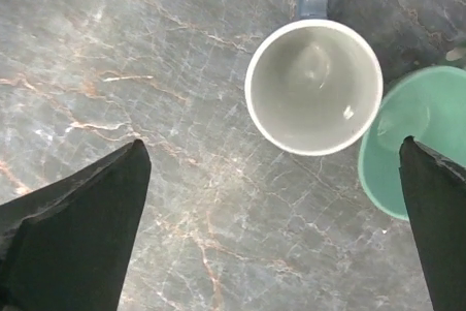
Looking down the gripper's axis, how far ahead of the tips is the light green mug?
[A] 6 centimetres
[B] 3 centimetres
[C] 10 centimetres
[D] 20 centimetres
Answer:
C
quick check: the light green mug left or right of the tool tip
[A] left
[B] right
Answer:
B
